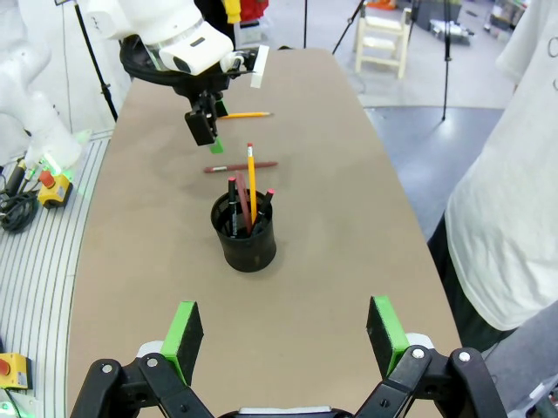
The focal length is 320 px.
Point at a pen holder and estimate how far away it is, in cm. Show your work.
Pixel: (248, 254)
Opposite edges: (240, 204), (247, 272)
Span in pixels = √((247 - 240)² + (272 - 204)²) = 68 px
Actual span ≈ 10.0 cm
Depth = focal length · actual span / span in pixels = 320 · 10.0 / 68 = 47.1 cm
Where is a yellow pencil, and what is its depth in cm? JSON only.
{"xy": [253, 193], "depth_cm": 42.6}
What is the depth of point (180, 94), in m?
0.432
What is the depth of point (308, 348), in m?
0.403
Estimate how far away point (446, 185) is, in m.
1.753
